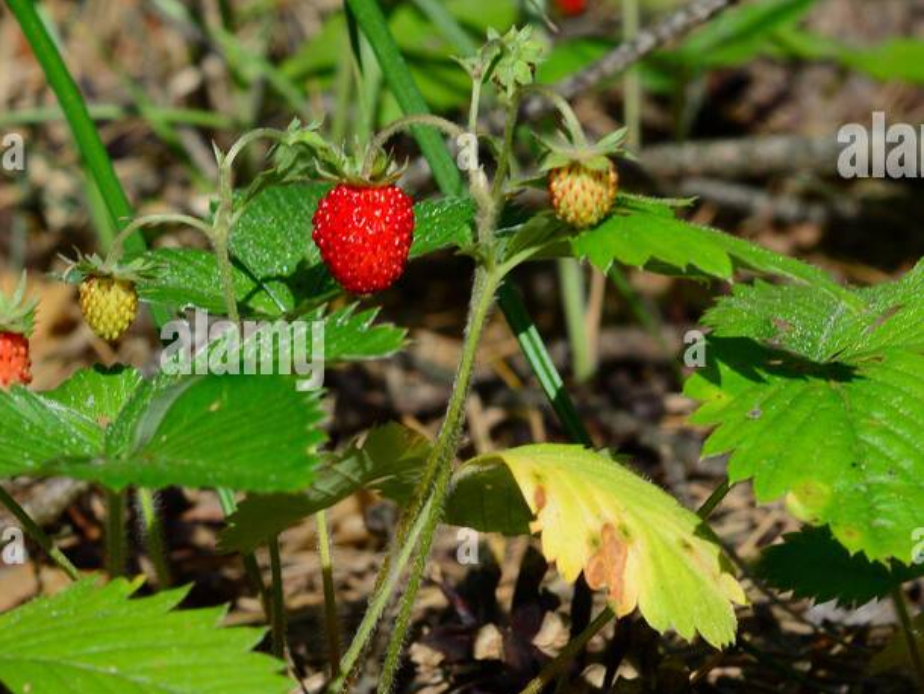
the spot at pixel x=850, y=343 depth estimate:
35.5 cm.
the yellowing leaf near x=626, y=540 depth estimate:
33.3 cm.
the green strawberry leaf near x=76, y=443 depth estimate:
32.9 cm.
